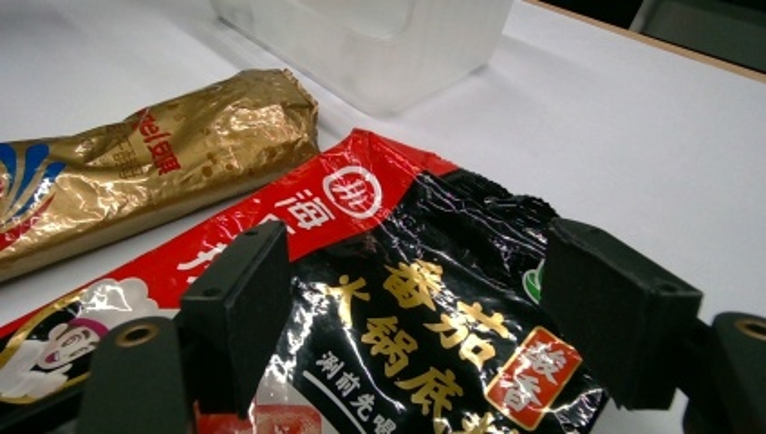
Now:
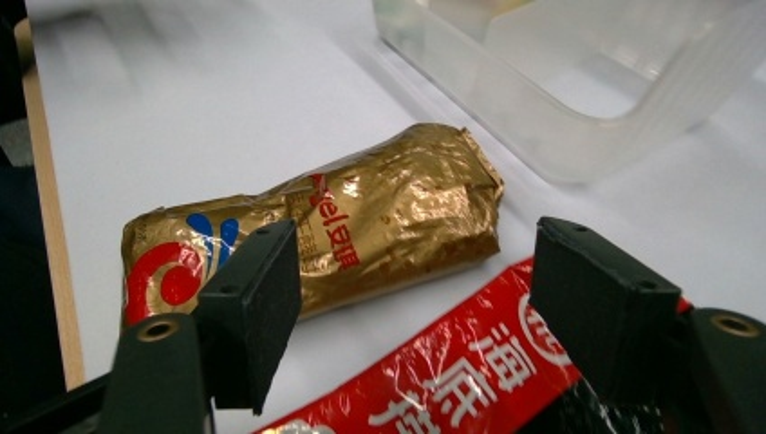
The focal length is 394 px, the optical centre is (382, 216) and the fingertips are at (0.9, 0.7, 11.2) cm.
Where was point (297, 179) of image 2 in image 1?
[123, 119]
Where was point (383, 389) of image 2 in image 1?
[196, 245]
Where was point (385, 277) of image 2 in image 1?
[209, 180]
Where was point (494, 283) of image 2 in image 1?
[301, 167]
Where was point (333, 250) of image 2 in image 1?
[154, 160]
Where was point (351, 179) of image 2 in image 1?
[174, 107]
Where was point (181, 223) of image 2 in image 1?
out of view
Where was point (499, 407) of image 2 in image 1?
[295, 238]
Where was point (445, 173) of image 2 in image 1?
[263, 96]
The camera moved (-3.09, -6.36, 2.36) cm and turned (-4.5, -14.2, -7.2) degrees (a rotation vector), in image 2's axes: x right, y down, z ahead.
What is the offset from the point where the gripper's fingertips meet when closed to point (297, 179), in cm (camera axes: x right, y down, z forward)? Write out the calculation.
Same point in image 1: (123, 119)
Lens distortion: small
Corrected for the turn = (123, 119) rotated by (4.5, 14.2, 7.2) degrees = (255, 75)
Disparity in y = 75 − 179 = -104 px
Pixels from centre = 75 − 216 = -141 px
Depth = (focal length × move down − pixels from centre × move ahead) / disparity = (394 × (-6.36) − (-141) × 2.36) / (-104) = (-2505.84 − (-332.76)) / (-104) = -2173.08 / (-104) = 20.9 cm
Right of the camera = (x − centre x) × depth / focal length = (297 − 382) × 20.9 / 394 = -4.5 cm
Down from the camera = (y − centre y) × depth / focal length = (179 − 216) × 20.9 / 394 = -2.0 cm
From the fingertips = (right, down, depth) − fingertips = (-4.5, -2.0, 20.9) − (0.9, 0.7, 11.2) = (-5.4, -2.7, 9.7) cm
Would the fingertips close on that exact spot? no
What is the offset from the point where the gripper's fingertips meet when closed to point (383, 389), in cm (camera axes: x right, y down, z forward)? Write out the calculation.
Same point in image 1: (196, 245)
Lens distortion: small
Corrected for the turn = (196, 245) rotated by (4.5, 14.2, 7.2) degrees = (305, 197)
Disparity in y = 197 − 389 = -192 px
Pixels from centre = 197 − 216 = -19 px
Depth = (focal length × move down − pixels from centre × move ahead) / disparity = (394 × (-6.36) − (-19) × 2.36) / (-192) = (-2505.84 − (-44.84)) / (-192) = -2461 / (-192) = 12.8 cm
Right of the camera = (x − centre x) × depth / focal length = (383 − 382) × 12.8 / 394 = 0.0 cm
Down from the camera = (y − centre y) × depth / focal length = (389 − 216) × 12.8 / 394 = 5.6 cm
From the fingertips = (right, down, depth) − fingertips = (0.0, 5.6, 12.8) − (0.9, 0.7, 11.2) = (-0.9, 4.9, 1.6) cm
Would the fingertips close on that exact spot? no
